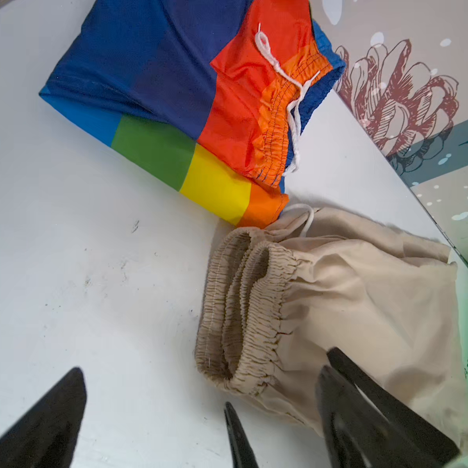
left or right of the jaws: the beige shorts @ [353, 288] Right.
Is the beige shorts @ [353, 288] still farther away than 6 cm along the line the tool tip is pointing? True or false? True.
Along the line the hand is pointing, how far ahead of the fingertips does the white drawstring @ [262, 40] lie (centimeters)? 26.7 cm.
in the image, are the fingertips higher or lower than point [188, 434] Higher.
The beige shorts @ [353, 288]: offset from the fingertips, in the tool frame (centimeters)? 16.2 cm to the right / 8.6 cm down / 15.4 cm forward.
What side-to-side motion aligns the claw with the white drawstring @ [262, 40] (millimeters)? 70 mm to the right.
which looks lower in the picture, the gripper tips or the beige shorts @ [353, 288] The gripper tips.
